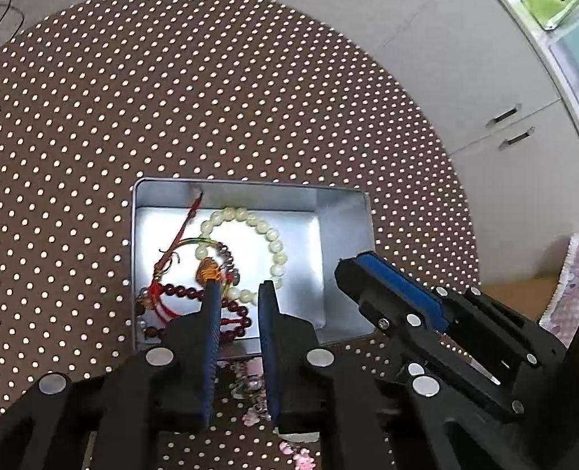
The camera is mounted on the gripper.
> Range to the spot at pixel <334, 406>? Tell me briefly.
Looks like 6.6 centimetres.
> How far away from the viewer does the spot at pixel <423, 37> sit? Answer in a sentence.
Its depth is about 77.5 centimetres.
> How far is the spot at pixel <277, 170> from me, looking through this camera? Answer in a sentence.
I'd say 29.5 centimetres.
> Estimate the distance from the camera to the spot at pixel <21, 89>. Answer in a sentence.
I'd estimate 20.5 centimetres.
> Which one is more distant from the lens: the spot at pixel <26, 370> or the spot at pixel <182, 329>? Answer in a sentence.
The farther one is the spot at pixel <26, 370>.
> How far off is the spot at pixel <423, 37> from the spot at pixel <21, 89>? Tell me briefly.
Straight line: 90.9 centimetres.
